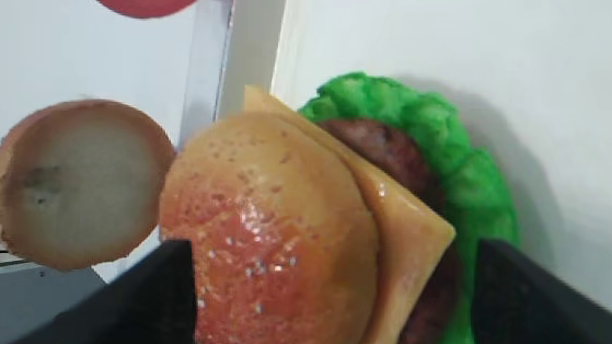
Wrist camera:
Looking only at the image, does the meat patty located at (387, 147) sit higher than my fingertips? Yes.
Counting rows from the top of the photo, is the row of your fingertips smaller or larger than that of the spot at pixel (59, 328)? Smaller.
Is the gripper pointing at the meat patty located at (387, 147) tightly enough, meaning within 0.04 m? yes
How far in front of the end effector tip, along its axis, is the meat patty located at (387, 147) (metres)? Roughly 0.049 m.
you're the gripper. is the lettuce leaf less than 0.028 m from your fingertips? no
